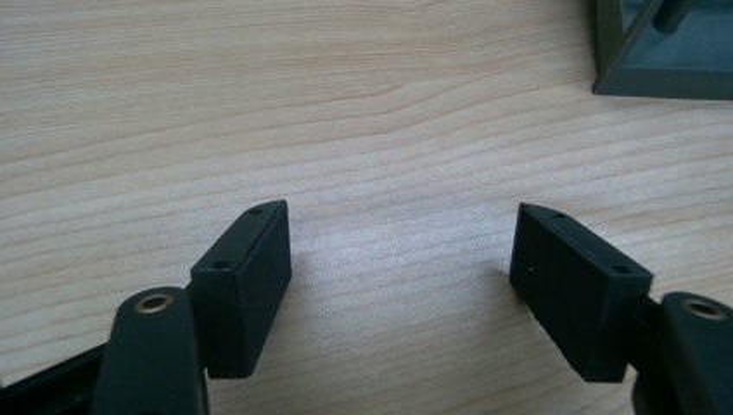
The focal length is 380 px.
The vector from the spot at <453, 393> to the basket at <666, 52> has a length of 14.1 centimetres.
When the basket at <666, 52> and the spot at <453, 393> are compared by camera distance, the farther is the basket at <666, 52>.
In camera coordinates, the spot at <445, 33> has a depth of 16.2 centimetres.
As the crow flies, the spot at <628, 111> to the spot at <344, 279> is 12.7 centimetres.
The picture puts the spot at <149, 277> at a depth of 11.1 centimetres.
